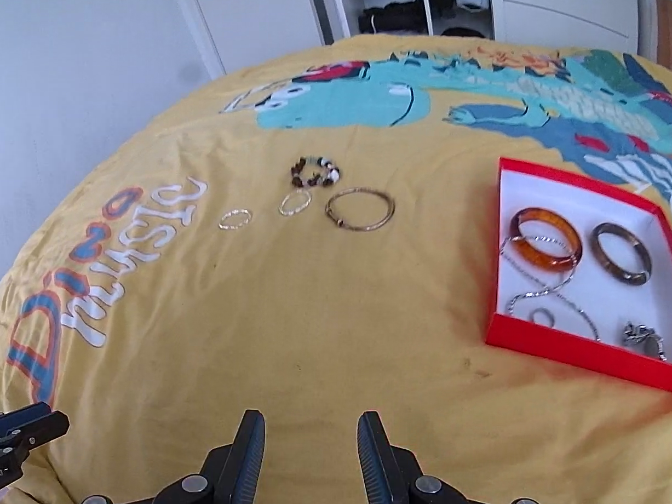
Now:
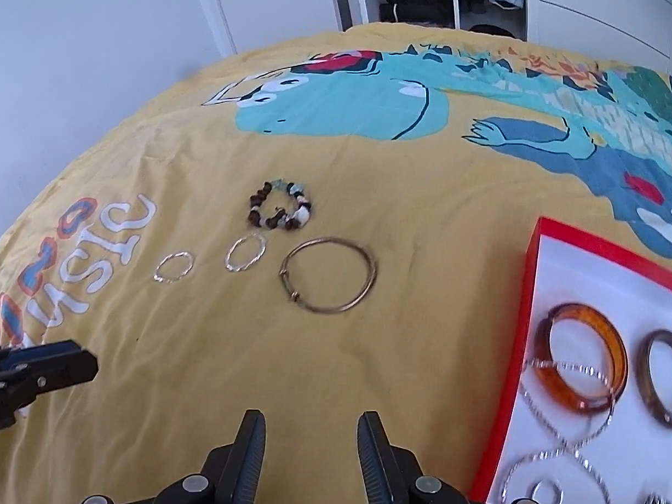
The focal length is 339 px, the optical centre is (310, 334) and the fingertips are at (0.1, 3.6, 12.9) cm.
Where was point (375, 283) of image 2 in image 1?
[395, 212]
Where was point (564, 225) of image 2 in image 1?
[520, 162]
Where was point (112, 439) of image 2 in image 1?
[205, 331]
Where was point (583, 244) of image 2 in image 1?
[535, 172]
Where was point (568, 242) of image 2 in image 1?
[524, 172]
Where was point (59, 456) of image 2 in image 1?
[146, 359]
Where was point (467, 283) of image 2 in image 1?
[457, 205]
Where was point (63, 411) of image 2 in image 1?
[148, 327]
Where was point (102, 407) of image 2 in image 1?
[191, 312]
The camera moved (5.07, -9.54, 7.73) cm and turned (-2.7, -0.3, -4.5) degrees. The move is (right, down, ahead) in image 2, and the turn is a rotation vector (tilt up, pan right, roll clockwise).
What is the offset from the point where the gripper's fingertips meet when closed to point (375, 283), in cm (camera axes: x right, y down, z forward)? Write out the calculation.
Match in image 1: (395, 212)
Lens distortion: too large to triangulate
Depth ≈ 22.9 cm
Right of the camera = (x − centre x) × depth / focal length = (375 − 310) × 22.9 / 339 = 4.4 cm
Down from the camera = (y − centre y) × depth / focal length = (283 − 334) × 22.9 / 339 = -3.4 cm
Offset = (right, down, depth) − fingertips = (4.4, -3.4, 22.9) − (0.1, 3.6, 12.9) = (4.3, -7.0, 10.0) cm
Would the fingertips close on that exact spot? no
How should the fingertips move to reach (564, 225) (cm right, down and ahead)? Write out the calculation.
Match in image 1: (520, 162)
Lens distortion: too large to triangulate
Depth ≈ 17.4 cm
Right of the camera ≈ 17.4 cm
Down from the camera ≈ -7.4 cm
Offset = (right, down, depth) − fingertips = (17.4, -7.4, 17.4) − (0.1, 3.6, 12.9) = (17.3, -11.0, 4.5) cm
Would the fingertips close on that exact spot? no
